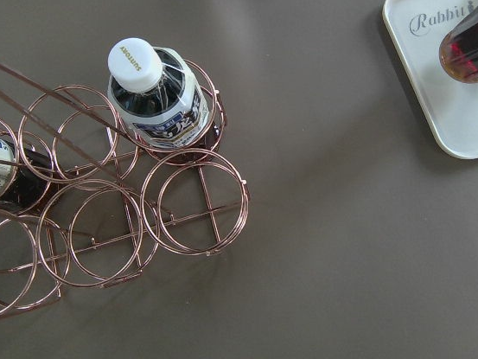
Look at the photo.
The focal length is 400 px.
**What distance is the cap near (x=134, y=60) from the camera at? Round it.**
The cap near (x=134, y=60) sits about 25cm away.

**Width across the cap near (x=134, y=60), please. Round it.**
I'd say 3cm.

